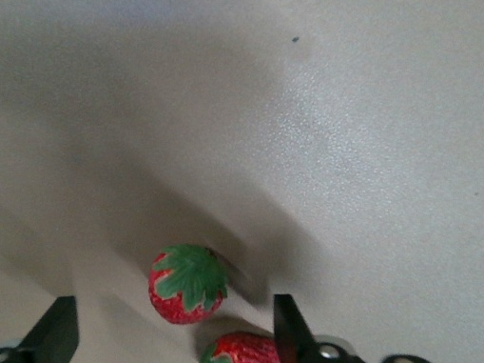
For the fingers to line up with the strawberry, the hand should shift 0.6 cm right.
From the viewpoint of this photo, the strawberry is 13.9 cm away.
